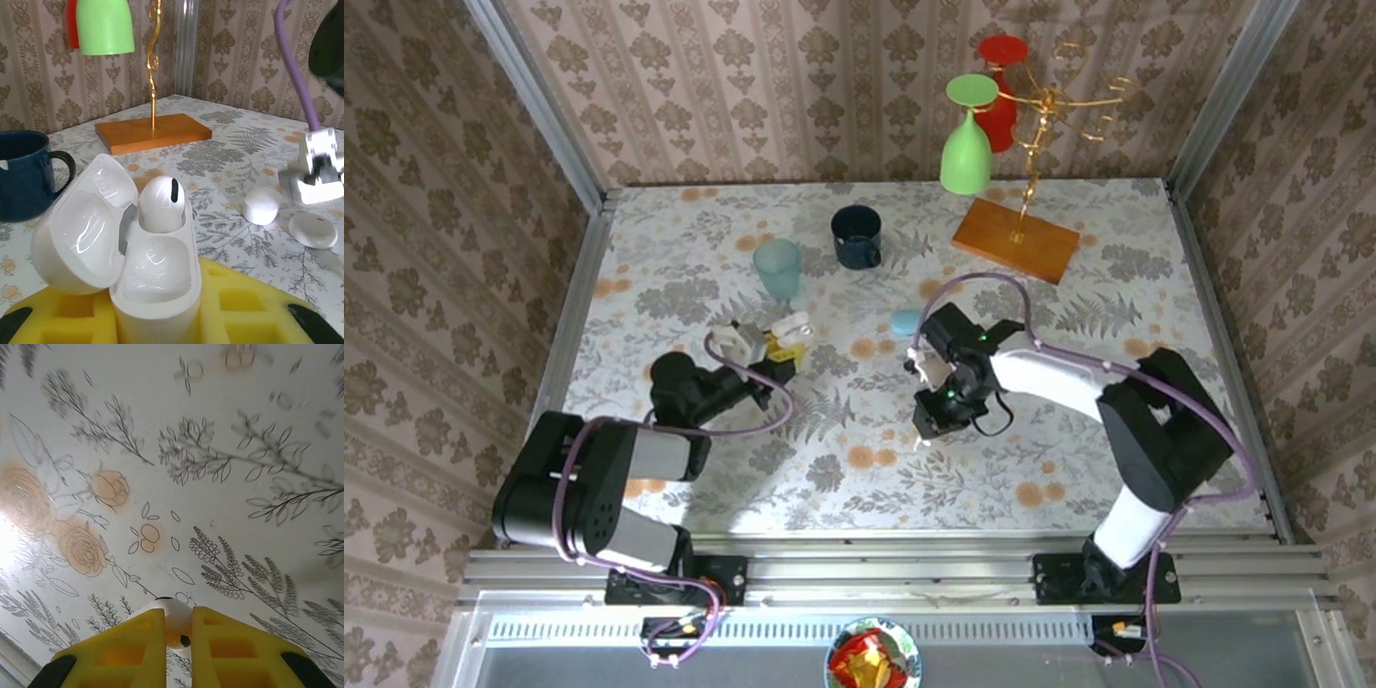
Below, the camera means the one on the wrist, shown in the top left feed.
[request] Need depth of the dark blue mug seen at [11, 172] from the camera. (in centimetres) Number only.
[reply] 28.6
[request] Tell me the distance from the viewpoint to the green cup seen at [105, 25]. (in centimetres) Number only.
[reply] 36.6
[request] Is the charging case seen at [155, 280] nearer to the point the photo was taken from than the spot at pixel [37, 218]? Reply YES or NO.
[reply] YES
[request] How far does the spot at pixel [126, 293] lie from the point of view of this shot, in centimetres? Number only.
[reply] 6.1
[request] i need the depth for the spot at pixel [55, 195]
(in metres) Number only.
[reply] 0.350
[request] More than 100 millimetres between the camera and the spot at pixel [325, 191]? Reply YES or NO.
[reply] YES
